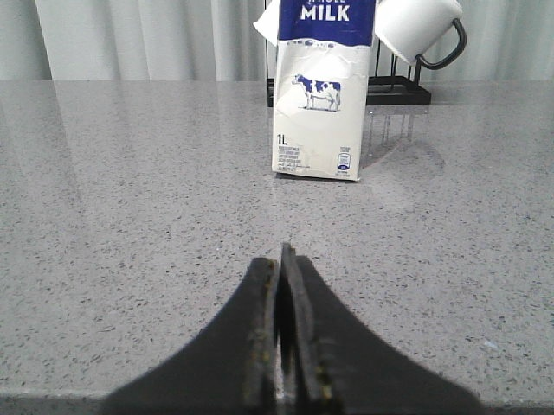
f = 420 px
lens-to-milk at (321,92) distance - 0.330 m
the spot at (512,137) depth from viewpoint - 0.464 m
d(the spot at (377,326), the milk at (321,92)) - 0.187 m
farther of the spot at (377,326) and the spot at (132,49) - The spot at (132,49)
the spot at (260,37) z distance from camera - 0.740 m
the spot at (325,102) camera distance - 0.333 m
